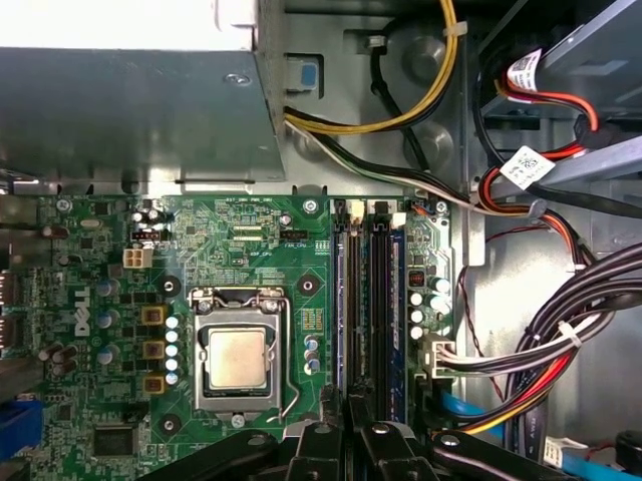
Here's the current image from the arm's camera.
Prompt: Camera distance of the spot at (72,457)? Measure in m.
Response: 0.211

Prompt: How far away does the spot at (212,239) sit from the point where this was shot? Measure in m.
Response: 0.217

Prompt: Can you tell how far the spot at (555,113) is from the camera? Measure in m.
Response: 0.224

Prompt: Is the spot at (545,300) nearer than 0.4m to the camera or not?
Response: Yes.

